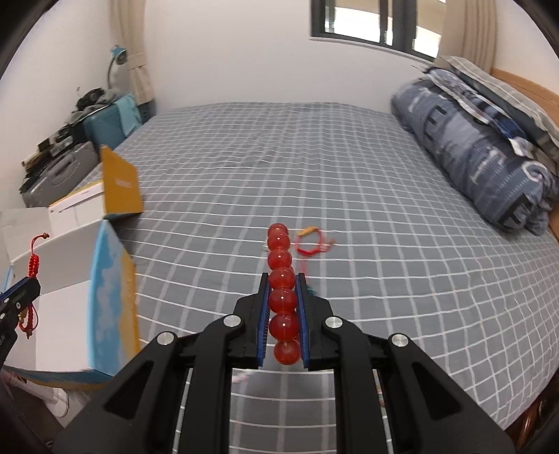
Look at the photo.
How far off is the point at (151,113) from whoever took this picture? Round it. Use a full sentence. The point at (151,113) sits 107 centimetres from the camera.
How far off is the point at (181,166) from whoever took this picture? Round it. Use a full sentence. The point at (181,166) sits 63 centimetres from the camera.
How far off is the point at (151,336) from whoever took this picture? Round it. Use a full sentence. The point at (151,336) sits 24 centimetres from the camera.
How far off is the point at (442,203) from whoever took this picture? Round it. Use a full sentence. The point at (442,203) sits 50 centimetres from the camera.
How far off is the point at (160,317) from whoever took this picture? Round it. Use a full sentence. The point at (160,317) sits 26 centimetres from the camera.
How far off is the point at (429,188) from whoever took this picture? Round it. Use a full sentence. The point at (429,188) sits 56 centimetres from the camera.
